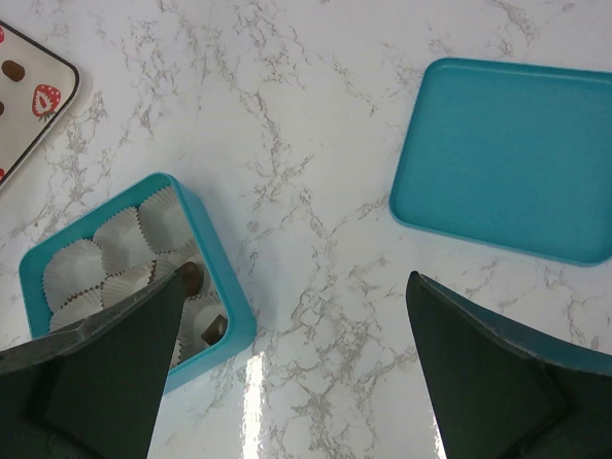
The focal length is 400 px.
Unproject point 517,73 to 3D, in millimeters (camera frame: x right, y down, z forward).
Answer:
(209, -154, 398)

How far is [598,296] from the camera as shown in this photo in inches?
12.71

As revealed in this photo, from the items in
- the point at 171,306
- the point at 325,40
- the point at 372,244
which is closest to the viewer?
the point at 171,306

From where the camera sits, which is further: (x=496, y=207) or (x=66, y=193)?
(x=66, y=193)

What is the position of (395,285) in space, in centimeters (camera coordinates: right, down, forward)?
(8.0, 5.0, 36.2)

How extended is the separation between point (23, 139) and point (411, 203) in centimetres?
50.8

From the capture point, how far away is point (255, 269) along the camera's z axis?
1.301ft

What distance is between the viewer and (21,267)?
391 mm

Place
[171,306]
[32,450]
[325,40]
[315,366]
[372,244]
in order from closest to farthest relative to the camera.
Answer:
[32,450] → [171,306] → [315,366] → [372,244] → [325,40]

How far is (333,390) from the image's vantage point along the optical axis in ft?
1.134

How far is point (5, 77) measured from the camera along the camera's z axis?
575mm

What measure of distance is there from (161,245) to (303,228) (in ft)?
0.476

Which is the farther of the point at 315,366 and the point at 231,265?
the point at 231,265

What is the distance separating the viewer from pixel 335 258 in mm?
382

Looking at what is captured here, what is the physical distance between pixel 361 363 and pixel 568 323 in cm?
16.9

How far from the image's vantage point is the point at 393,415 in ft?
1.080

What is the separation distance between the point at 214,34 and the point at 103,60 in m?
0.166

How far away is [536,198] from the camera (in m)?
0.357

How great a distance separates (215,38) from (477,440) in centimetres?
53.1

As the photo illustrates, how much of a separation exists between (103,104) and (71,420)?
0.531m

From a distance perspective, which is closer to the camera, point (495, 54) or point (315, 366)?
point (315, 366)

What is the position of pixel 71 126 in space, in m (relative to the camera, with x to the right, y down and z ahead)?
(-0.308, -0.136, 0.518)

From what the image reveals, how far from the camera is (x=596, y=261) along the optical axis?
32.7cm
